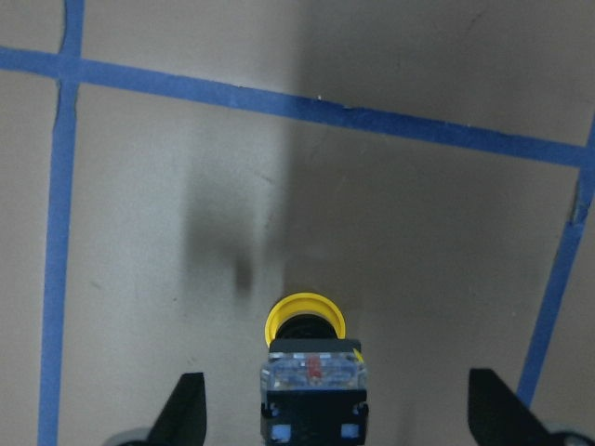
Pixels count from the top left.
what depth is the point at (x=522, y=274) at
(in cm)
20.5 cm
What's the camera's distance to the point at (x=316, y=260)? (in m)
0.200 m
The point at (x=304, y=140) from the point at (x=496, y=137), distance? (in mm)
86 mm
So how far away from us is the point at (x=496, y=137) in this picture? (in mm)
191 mm
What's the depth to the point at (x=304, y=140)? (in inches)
7.4 in
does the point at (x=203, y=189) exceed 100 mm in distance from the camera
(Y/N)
Y
